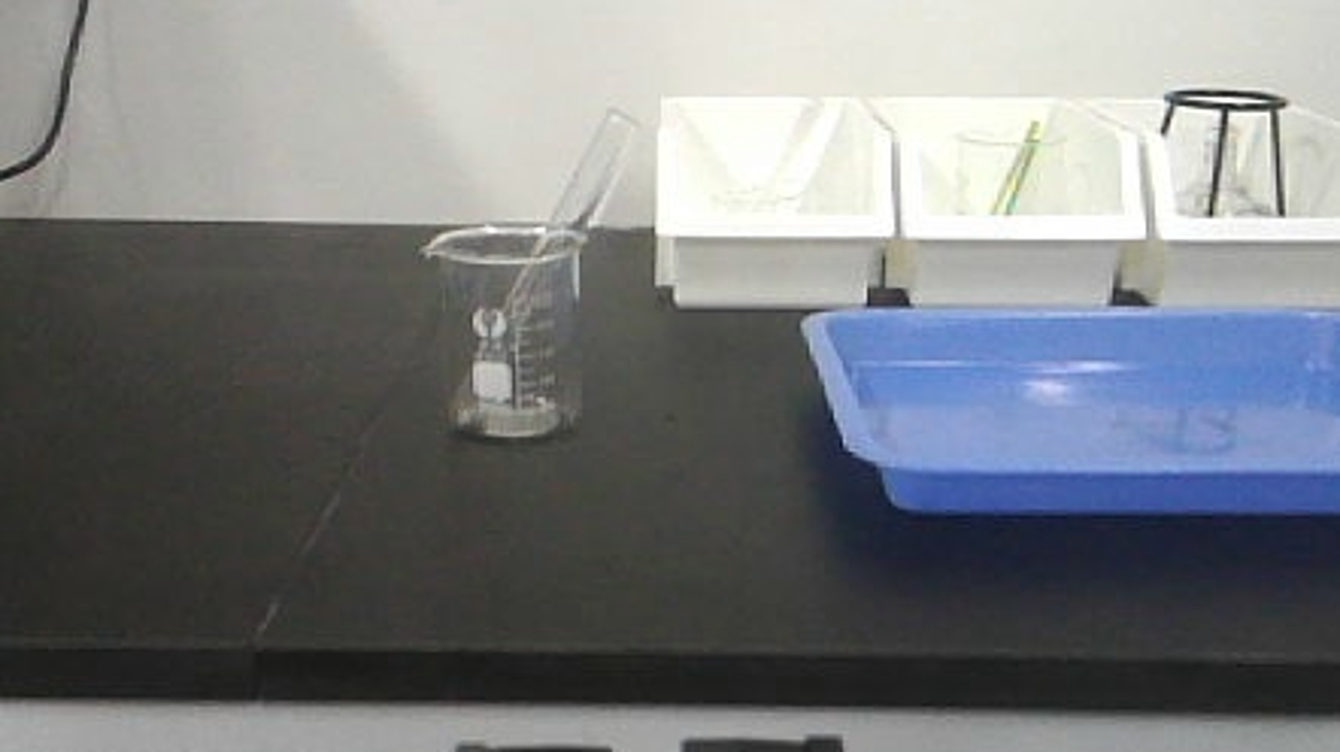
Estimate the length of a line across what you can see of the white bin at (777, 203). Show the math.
Physical size ≈ 15.4 cm
Edge pixels: (656, 203), (892, 203)
Size in pixels = 892 − 656 = 236 px
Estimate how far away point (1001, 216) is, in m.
1.051
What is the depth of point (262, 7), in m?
1.205
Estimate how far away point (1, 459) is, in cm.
74.4
